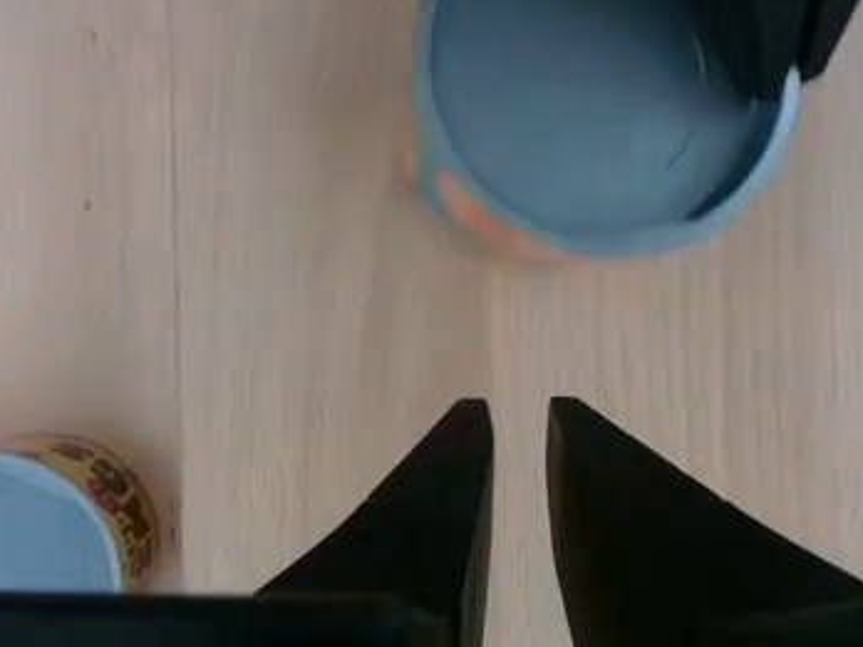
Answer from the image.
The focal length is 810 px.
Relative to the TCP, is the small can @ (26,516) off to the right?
No.
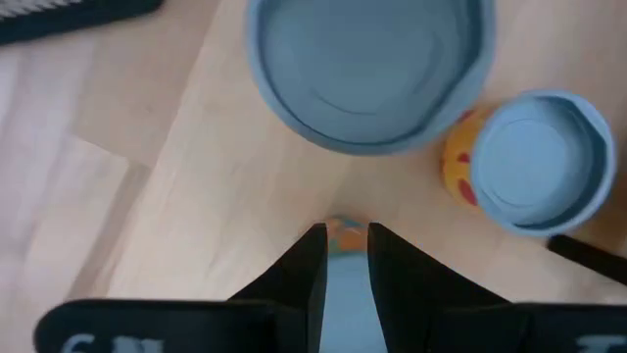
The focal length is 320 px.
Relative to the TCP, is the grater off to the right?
No.
